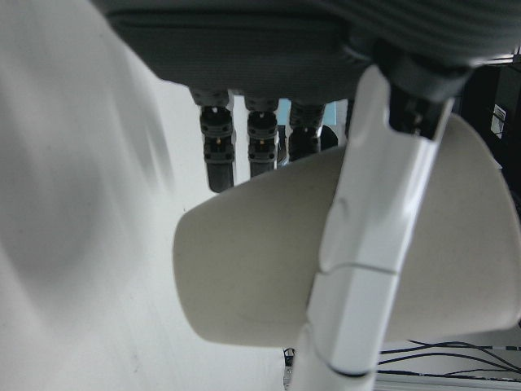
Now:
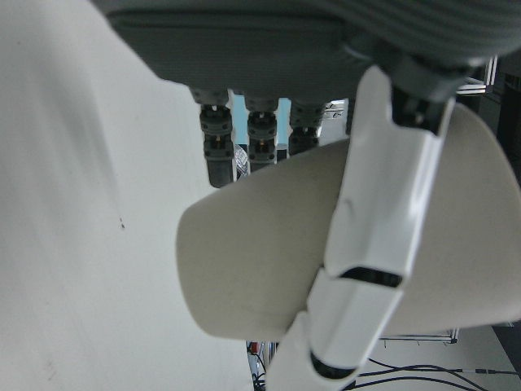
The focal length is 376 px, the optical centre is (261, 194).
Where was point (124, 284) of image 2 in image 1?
hidden
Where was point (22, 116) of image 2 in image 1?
[104, 111]
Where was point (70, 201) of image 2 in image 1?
[145, 195]
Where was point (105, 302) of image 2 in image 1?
[175, 293]
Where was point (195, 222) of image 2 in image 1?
moved
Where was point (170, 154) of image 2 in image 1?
hidden
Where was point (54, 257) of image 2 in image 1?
[134, 251]
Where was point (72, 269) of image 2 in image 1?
[149, 262]
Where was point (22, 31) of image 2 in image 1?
[100, 22]
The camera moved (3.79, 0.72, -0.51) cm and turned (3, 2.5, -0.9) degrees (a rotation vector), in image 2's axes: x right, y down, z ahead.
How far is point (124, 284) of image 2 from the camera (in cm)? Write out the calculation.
Same point in image 1: hidden, so can't triangulate
Depth by eye ≈ 30.4 cm
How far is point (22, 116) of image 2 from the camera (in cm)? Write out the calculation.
Same point in image 1: (104, 111)
Lens distortion: small
Corrected for the turn = (104, 111) rotated by (-3, -2.5, 0.9) degrees = (87, 127)
Shift in x = 87 - 22 = 65 px
Pixels from centre = 87 - 261 = -174 px
Depth = (focal length × move right - pixels from centre × move ahead) / shift = (376 × 3.79 - (-174) × (-0.51)) / 65 = (1425.04 - 88.74) / 65 = 1336.3 / 65 = 20.6 cm
